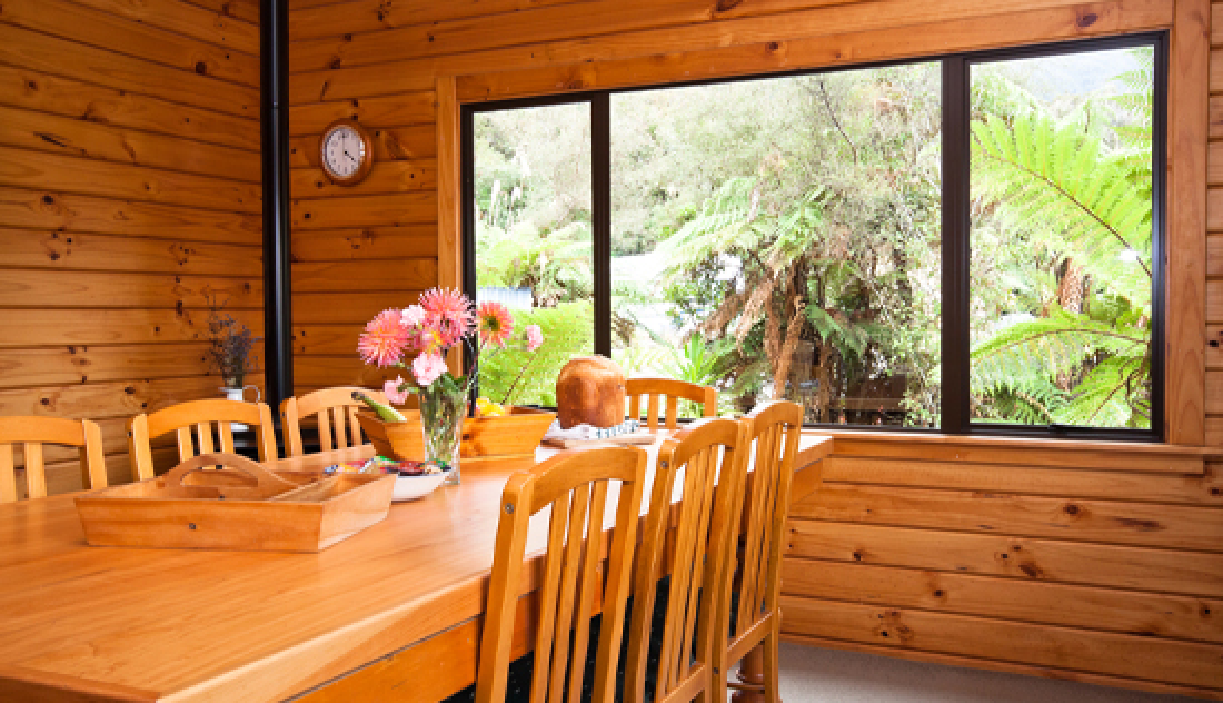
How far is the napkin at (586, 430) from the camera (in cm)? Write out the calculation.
Opposite edges: (547, 430), (640, 428)
True size ≈ 25.4 cm
Size in the image = √((640 − 547)² + (430 − 428)²) = 93 px
Focal length ≈ 950 px
Depth = focal length × true size / size in the image = 950 × 25.4 / 93 = 259.5 cm
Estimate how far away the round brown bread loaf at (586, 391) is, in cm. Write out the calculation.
Opposite edges: (594, 354), (594, 426)
True size ≈ 19.9 cm
Size in the image = 426 − 354 = 72 px
Depth = focal length × true size / size in the image = 950 × 19.9 / 72 = 262.6 cm
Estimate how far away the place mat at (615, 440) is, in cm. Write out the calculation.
Opposite edges: (542, 443), (655, 436)
True size ≈ 30.6 cm
Size in the image = √((655 − 542)² + (443 − 436)²) = 113 px
Depth = focal length × true size / size in the image = 950 × 30.6 / 113 = 257.3 cm
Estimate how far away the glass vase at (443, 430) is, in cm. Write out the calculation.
Opposite edges: (447, 390), (447, 484)
True size ≈ 19.5 cm
Size in the image = 484 − 390 = 94 px
Depth = focal length × true size / size in the image = 950 × 19.5 / 94 = 197.1 cm
